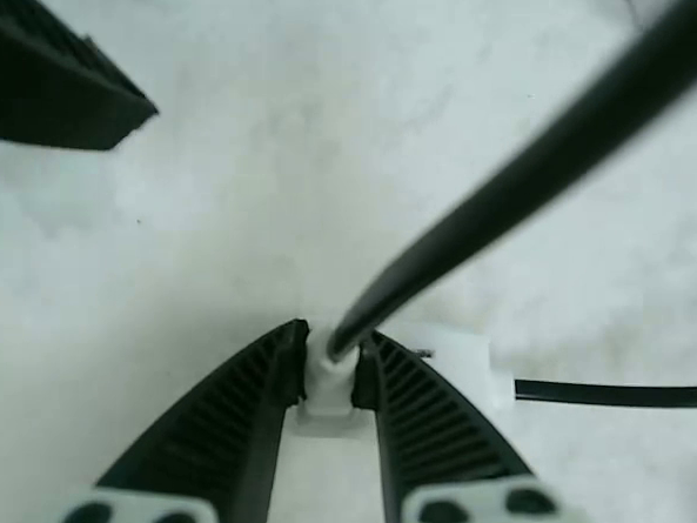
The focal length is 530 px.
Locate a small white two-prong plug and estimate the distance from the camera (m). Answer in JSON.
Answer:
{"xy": [332, 391], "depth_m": 0.125}

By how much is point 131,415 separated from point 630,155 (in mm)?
154

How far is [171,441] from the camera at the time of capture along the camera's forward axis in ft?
0.290

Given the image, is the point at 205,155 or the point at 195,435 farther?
the point at 205,155

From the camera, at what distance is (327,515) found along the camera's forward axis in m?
0.128

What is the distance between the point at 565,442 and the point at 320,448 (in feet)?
0.207

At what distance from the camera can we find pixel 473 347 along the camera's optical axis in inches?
5.42

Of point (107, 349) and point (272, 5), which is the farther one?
point (272, 5)

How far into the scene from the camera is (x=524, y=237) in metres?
0.147

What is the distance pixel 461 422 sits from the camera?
9.5 cm

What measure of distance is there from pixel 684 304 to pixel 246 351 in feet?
0.391

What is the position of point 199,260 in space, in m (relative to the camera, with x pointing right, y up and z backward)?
(-0.040, 0.000, -0.141)

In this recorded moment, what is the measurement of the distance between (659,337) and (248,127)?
0.127m

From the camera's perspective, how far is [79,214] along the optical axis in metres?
0.142

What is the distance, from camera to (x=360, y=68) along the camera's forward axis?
15.7 cm

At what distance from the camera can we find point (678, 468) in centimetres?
13.6

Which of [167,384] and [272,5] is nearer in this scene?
[167,384]

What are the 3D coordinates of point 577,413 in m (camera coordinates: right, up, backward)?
(0.060, -0.039, -0.137)
